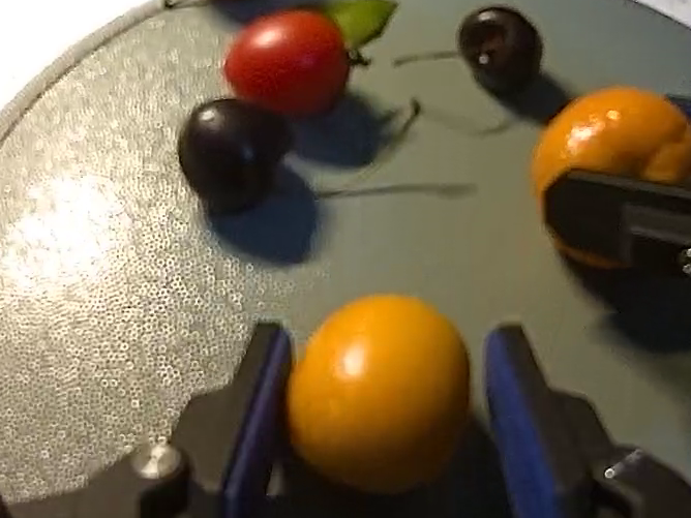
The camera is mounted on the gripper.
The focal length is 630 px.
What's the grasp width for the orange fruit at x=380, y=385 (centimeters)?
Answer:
3.2
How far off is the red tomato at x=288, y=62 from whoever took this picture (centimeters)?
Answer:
16.3
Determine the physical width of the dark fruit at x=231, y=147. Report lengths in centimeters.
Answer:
2.5
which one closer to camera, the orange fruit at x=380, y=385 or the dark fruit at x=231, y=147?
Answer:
orange fruit
